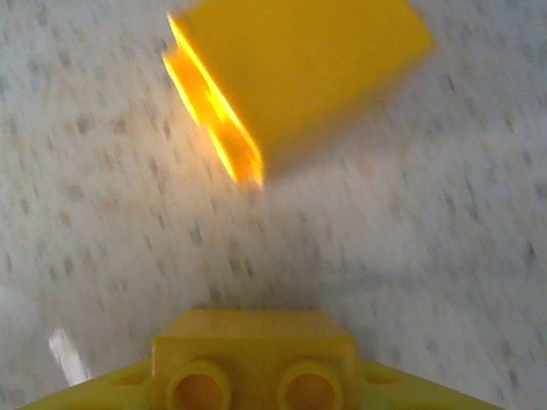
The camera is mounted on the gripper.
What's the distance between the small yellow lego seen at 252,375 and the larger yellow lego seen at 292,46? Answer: 56 millimeters
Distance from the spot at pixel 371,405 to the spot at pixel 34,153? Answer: 95 millimeters
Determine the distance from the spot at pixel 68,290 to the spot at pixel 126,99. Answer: 49 millimeters
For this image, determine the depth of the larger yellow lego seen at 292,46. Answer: 81 millimeters
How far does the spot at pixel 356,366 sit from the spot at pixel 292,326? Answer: 16 millimeters
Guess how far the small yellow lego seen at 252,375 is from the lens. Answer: 69 millimeters
